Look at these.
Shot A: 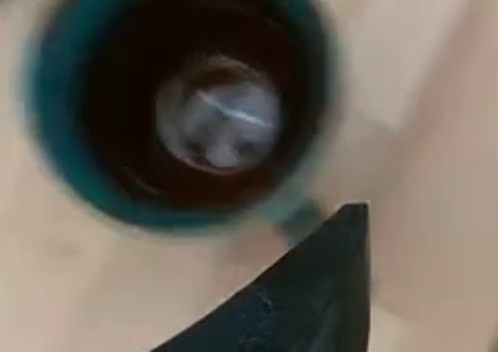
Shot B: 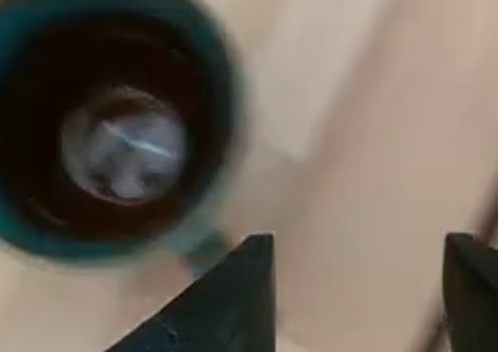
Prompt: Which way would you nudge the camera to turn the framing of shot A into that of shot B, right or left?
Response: Right.

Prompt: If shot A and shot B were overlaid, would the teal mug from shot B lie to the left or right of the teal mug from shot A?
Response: Left.

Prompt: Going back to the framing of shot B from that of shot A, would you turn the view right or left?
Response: Right.

